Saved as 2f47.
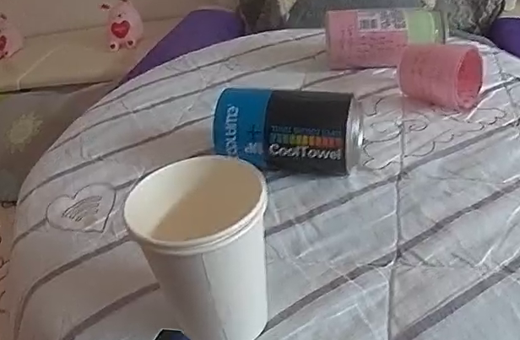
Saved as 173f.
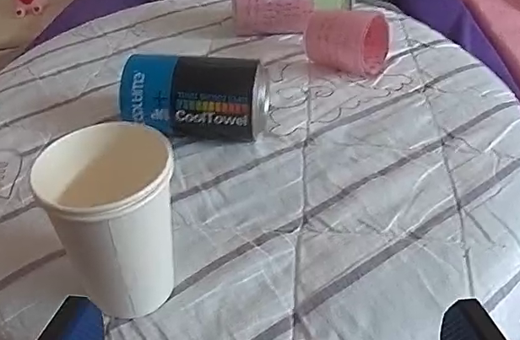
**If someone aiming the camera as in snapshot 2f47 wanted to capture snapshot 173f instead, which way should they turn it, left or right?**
right

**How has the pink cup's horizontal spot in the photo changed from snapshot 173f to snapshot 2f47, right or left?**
right

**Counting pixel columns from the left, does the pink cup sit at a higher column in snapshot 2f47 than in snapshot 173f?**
yes

